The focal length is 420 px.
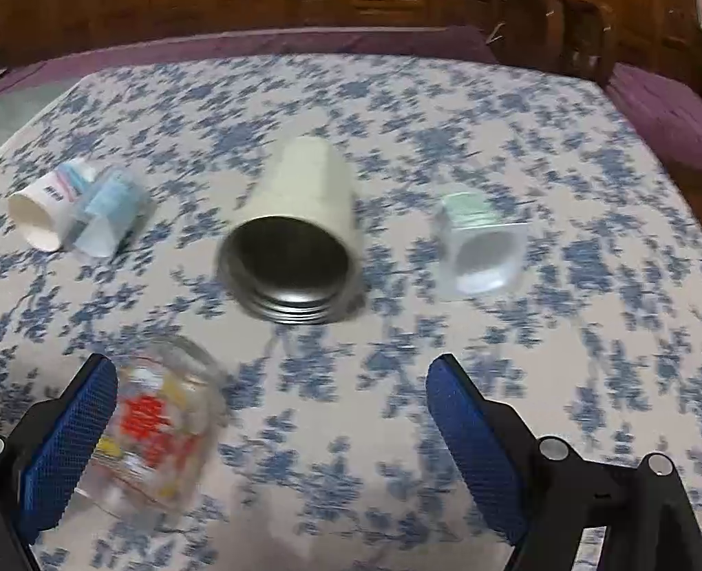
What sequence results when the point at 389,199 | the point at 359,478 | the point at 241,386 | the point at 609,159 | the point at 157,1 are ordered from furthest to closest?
the point at 157,1 → the point at 609,159 → the point at 389,199 → the point at 241,386 → the point at 359,478

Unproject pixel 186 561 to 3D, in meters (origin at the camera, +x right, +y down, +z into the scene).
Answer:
(-0.080, 0.154, 0.183)

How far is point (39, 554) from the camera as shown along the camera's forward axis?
165 millimetres

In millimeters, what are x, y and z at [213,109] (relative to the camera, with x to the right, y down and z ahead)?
(-180, -237, 512)

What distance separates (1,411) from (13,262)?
174 millimetres

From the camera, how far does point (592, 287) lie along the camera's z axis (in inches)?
12.38

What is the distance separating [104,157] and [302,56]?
0.382 m

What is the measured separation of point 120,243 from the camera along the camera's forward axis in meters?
0.340

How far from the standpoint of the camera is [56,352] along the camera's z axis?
262 mm

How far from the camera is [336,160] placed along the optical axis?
312mm

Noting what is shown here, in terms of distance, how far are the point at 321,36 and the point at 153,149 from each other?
784mm

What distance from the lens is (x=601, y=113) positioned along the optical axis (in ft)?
1.737

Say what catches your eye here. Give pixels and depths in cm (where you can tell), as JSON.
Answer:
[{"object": "worktop", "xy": [584, 389], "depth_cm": 25.6}, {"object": "printed glass cup", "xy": [154, 434]}]

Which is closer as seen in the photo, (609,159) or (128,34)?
(609,159)

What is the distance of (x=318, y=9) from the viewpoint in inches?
43.62

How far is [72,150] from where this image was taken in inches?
18.03

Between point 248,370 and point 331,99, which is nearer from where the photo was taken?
point 248,370

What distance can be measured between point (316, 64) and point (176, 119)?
0.834 ft
